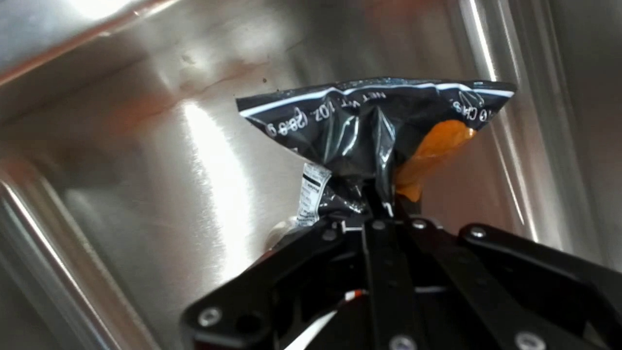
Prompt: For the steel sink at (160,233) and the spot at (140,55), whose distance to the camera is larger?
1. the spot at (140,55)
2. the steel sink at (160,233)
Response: 2

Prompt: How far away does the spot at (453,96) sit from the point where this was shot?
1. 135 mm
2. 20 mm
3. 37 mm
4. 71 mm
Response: 1

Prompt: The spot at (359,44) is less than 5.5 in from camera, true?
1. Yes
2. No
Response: 2

